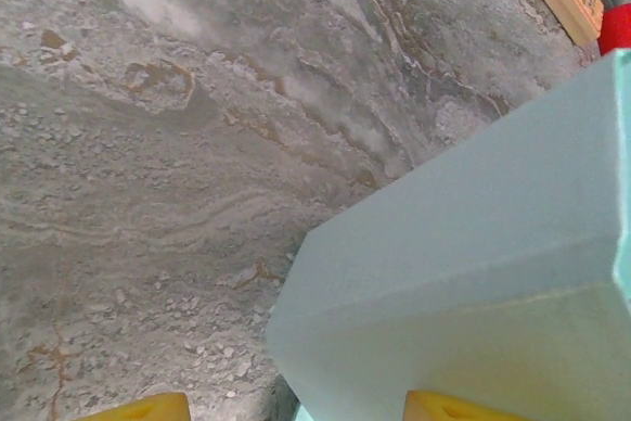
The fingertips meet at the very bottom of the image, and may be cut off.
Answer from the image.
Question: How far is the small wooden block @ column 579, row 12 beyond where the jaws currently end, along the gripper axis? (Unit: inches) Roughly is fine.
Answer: Roughly 10in.

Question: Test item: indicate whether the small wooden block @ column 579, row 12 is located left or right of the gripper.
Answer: Confirmed: right.

